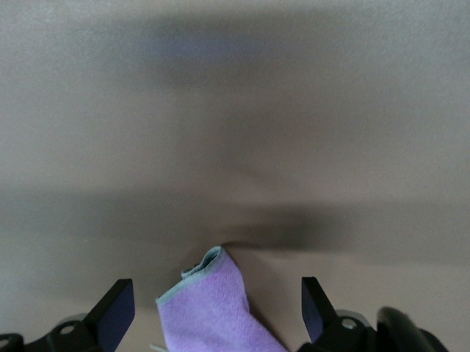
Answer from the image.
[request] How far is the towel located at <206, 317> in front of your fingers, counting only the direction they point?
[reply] ~3.9 centimeters
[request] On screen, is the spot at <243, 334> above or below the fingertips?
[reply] Below
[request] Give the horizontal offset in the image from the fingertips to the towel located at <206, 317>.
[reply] Left 1.1 centimeters
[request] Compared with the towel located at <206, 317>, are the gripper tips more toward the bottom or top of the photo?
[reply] Top
